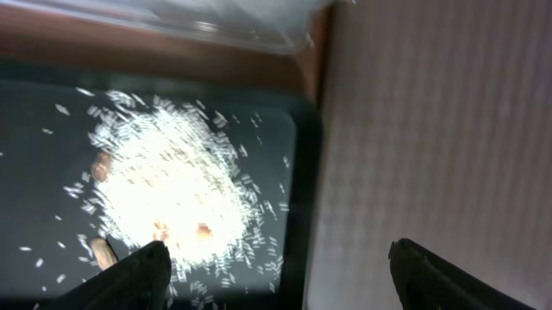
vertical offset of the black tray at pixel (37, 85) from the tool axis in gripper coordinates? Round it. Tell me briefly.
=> It's 3cm up.
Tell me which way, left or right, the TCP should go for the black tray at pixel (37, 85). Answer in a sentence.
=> Relative to the gripper, the black tray at pixel (37, 85) is on the left.
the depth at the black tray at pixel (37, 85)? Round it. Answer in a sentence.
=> The distance from the camera to the black tray at pixel (37, 85) is 19cm.
